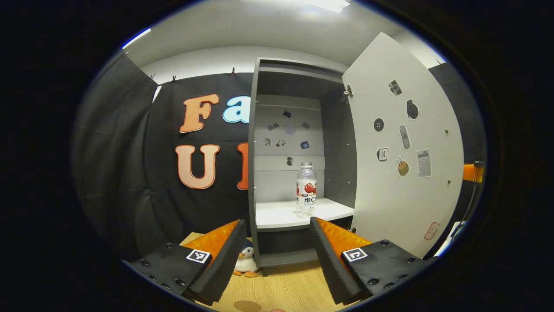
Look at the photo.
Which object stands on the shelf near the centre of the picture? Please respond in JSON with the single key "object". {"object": "bottle"}
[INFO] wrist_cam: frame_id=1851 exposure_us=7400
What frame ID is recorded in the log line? The recorded frame ID is 1851.
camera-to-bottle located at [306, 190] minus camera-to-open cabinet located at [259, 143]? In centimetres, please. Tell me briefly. Just about -26.9cm.
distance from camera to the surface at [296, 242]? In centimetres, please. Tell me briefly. Somewhere near 49.1cm.
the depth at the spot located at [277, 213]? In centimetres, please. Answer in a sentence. The depth is 45.3cm.
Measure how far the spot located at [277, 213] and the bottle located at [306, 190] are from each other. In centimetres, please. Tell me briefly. approx 14.9cm
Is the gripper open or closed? It is open.
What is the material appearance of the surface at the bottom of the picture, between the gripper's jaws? The surface has the appearance of light-coloured wood.
